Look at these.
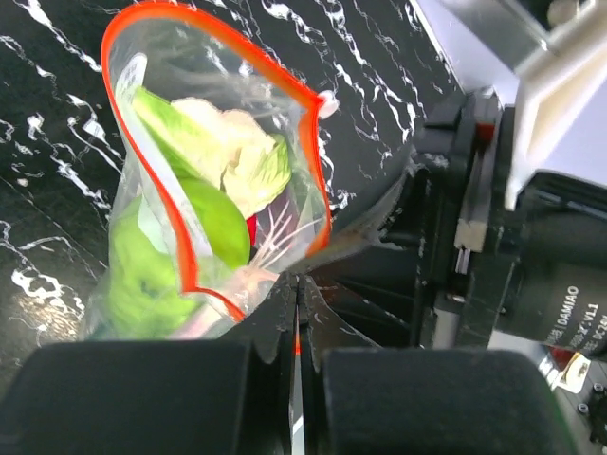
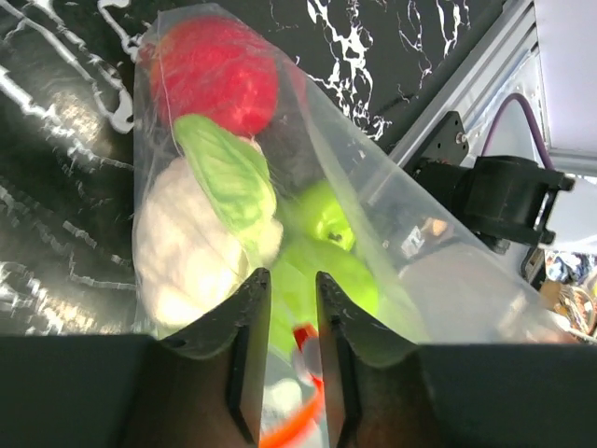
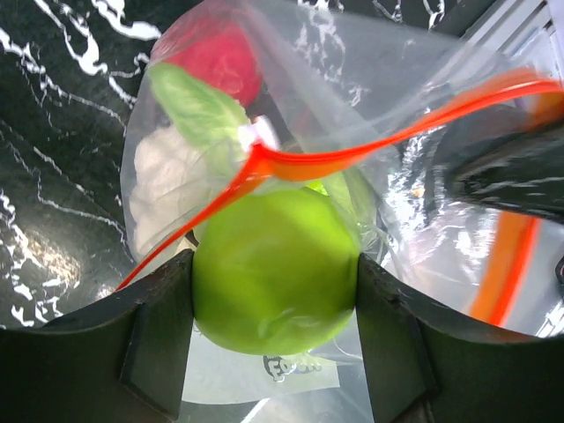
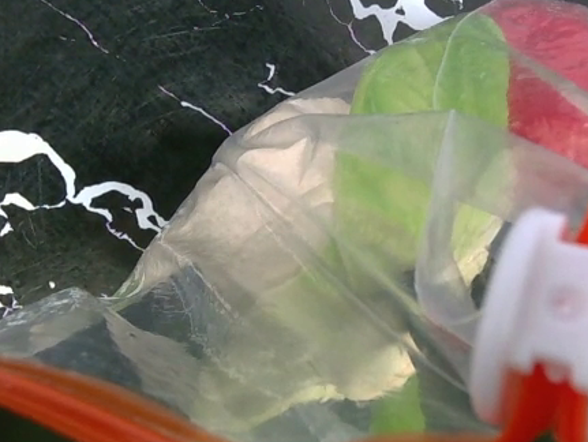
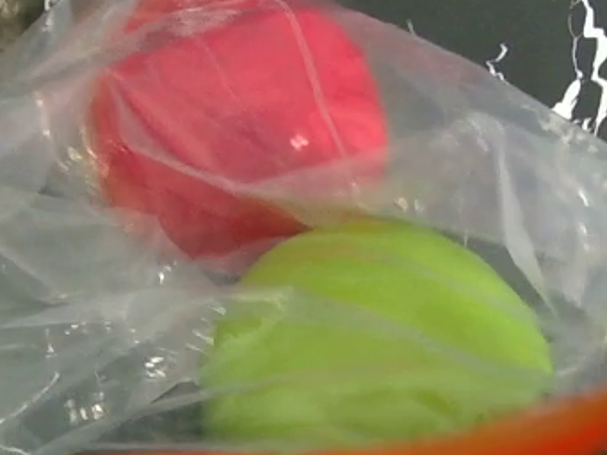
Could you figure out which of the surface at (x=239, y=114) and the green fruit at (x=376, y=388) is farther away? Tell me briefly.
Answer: That would be the surface at (x=239, y=114).
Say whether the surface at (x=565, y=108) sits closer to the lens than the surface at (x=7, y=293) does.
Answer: No
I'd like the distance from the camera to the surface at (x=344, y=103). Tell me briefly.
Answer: Approximately 187 millimeters.
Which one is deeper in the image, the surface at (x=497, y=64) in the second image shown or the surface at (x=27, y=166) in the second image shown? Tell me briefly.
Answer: the surface at (x=497, y=64) in the second image shown
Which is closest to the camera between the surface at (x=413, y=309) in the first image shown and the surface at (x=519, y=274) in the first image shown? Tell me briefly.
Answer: the surface at (x=519, y=274) in the first image shown
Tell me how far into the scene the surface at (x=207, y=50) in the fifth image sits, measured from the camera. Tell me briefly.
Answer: 183 millimeters or so.
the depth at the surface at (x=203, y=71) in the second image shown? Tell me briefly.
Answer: About 197 millimeters.
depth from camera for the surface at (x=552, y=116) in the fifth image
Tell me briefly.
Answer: Approximately 278 millimeters.
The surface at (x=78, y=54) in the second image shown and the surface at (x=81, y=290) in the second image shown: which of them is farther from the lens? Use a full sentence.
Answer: The surface at (x=81, y=290) in the second image shown lies farther out.
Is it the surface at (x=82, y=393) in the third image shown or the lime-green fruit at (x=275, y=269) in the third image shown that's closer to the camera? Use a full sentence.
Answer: The surface at (x=82, y=393) in the third image shown is closer to the camera.
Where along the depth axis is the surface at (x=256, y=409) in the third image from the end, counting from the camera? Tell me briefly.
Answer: 379 millimeters from the camera.
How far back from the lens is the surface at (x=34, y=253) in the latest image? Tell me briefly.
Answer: The depth is 197 millimeters.
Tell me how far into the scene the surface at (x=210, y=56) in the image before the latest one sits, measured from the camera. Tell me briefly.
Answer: It's about 211 millimeters away.
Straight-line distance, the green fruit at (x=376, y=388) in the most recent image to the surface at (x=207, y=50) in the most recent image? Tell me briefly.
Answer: It's about 102 millimeters.
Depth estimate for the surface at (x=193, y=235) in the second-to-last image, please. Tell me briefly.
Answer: Maybe 201 millimeters.
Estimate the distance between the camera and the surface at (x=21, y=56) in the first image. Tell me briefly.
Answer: I'd say 329 millimeters.
